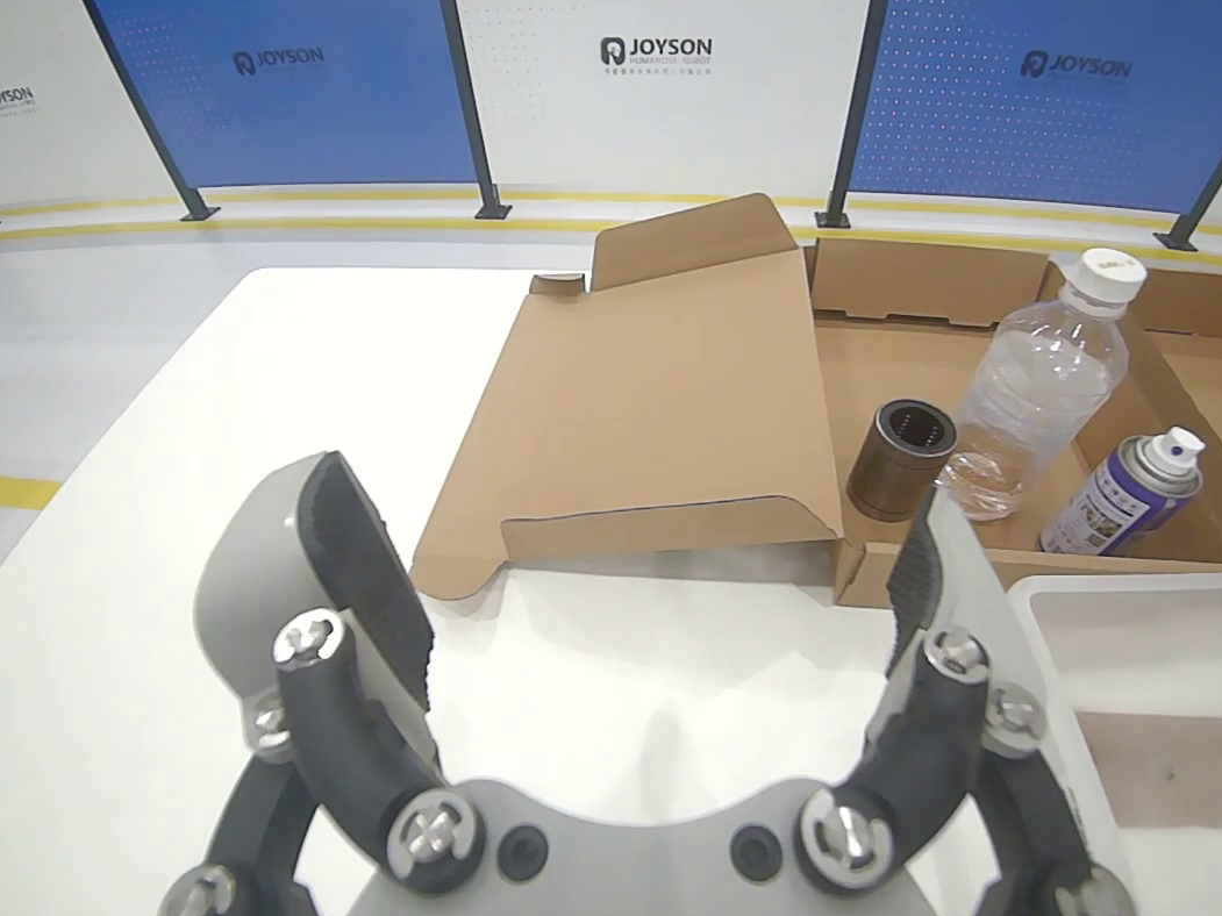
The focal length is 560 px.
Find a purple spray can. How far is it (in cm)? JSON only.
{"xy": [1128, 499], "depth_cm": 29.0}
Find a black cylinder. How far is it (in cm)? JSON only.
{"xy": [899, 460], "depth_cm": 33.6}
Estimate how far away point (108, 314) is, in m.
2.071
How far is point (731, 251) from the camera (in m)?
0.505
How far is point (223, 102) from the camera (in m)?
2.252
